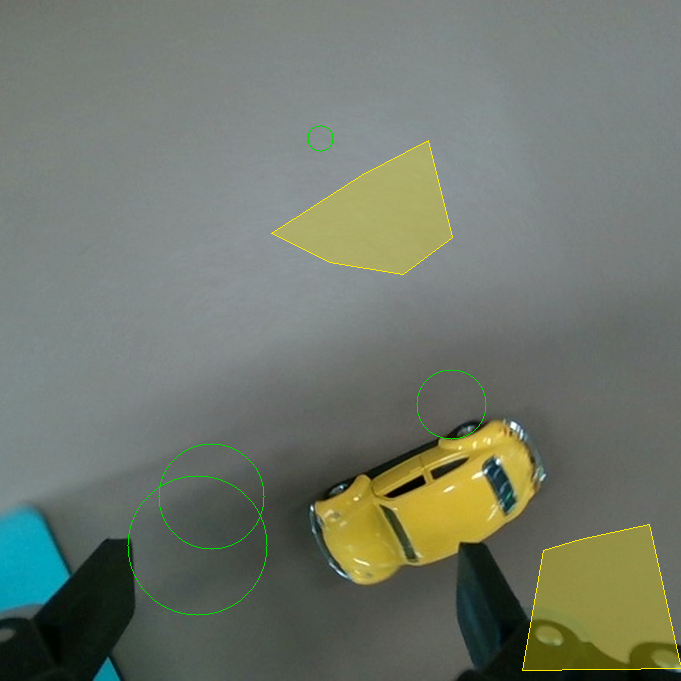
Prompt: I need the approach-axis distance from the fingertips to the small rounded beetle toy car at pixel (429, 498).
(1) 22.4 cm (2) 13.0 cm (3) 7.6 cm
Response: 3

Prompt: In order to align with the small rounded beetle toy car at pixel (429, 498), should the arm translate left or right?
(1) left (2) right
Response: 2

